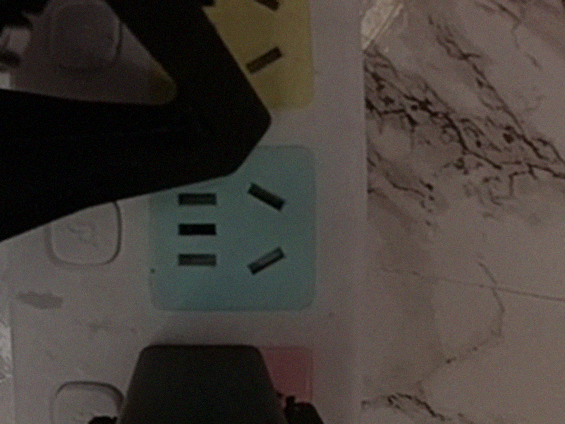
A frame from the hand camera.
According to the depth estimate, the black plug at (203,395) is 3.6 inches from the camera.
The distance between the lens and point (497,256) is 6.2 inches.
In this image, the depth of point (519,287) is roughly 6.2 inches.
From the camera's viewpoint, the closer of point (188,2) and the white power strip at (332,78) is point (188,2).
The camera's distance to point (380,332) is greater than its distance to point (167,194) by 1.4 inches.
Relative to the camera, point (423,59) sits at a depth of 6.1 inches.
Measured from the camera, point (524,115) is 6.2 inches away.
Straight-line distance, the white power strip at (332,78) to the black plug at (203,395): 2.7 inches.
